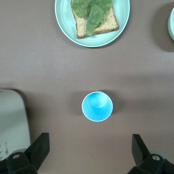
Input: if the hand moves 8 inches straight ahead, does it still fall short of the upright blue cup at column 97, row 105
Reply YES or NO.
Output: YES
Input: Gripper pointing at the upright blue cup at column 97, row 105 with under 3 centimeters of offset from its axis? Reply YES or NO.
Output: YES
